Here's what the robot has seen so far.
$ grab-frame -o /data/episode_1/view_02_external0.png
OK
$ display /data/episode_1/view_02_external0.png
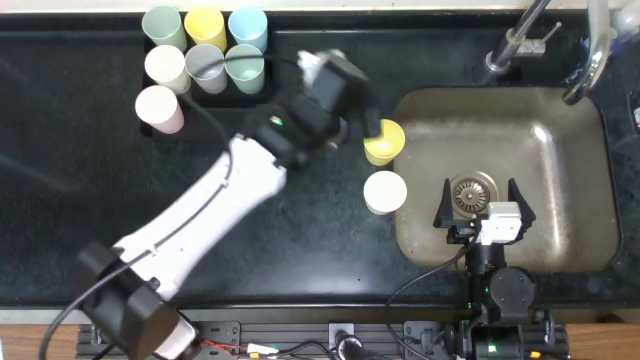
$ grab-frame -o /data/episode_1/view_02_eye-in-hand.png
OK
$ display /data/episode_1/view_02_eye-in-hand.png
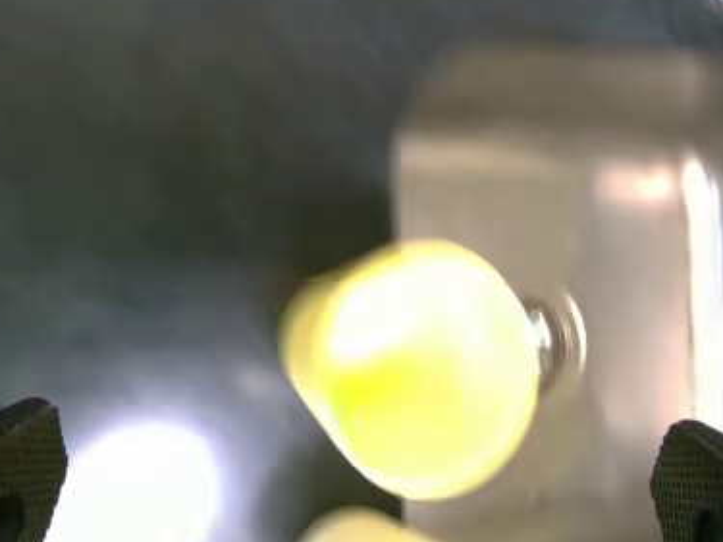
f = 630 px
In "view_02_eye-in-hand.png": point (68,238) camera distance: 23.7 cm.
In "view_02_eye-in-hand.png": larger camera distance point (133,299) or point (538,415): Point (538,415).
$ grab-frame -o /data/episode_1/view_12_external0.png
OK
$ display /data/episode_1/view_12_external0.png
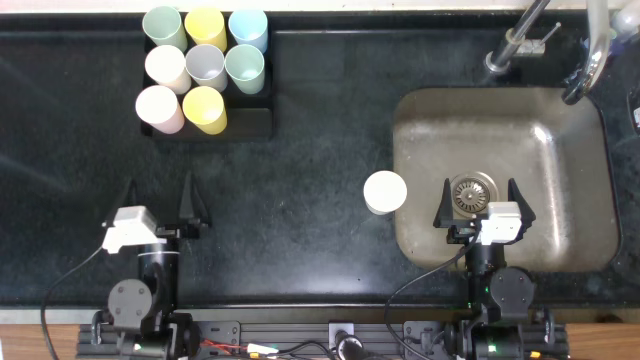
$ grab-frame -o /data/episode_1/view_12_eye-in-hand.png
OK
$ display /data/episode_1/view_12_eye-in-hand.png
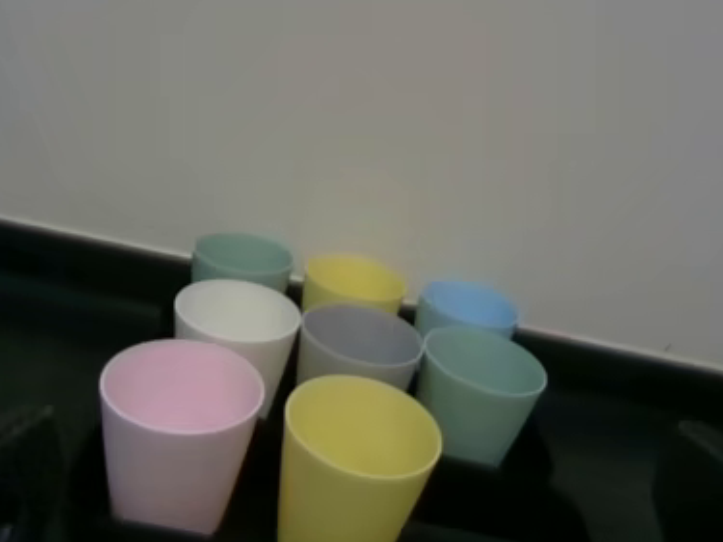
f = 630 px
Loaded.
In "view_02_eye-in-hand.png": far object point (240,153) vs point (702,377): Point (702,377).
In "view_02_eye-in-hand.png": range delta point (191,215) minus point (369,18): -3.9 cm.
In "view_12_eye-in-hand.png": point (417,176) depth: 53.4 cm.
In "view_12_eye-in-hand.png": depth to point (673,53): 49.6 cm.
